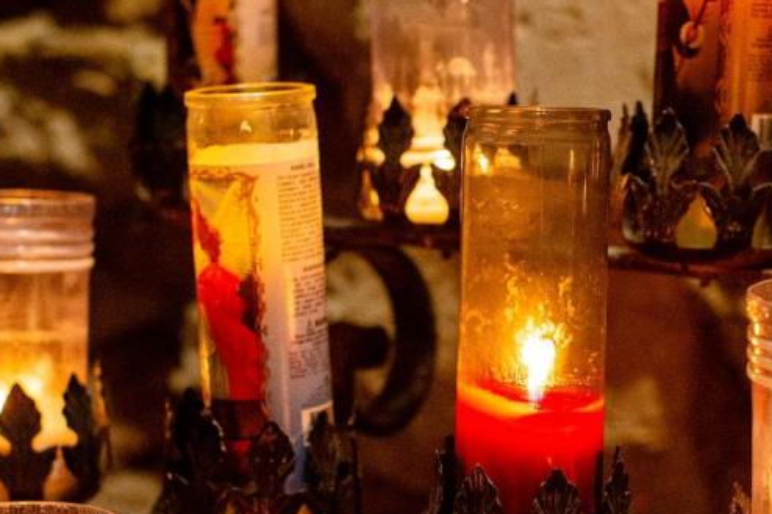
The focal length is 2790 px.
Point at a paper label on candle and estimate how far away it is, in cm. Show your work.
Pixel: (261, 283)
Endpoints: (252, 146), (296, 442)
Span in the image = √((296 - 252)² + (442 - 146)²) = 299 px
True span ≈ 12.7 cm
Depth = focal length × true span / span in the image = 2790 × 12.7 / 299 = 118.5 cm
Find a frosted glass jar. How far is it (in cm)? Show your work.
Pixel: (13, 305)
Endpoints: (7, 449), (16, 189)
Span in the image = √((16 - 7)² + (449 - 189)²) = 260 px
True span ≈ 11.8 cm
Depth = focal length × true span / span in the image = 2790 × 11.8 / 260 = 126.6 cm
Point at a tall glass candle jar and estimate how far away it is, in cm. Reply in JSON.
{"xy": [530, 303], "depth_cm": 110.5}
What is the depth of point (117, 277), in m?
1.455
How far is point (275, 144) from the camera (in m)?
1.166
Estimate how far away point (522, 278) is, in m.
1.104
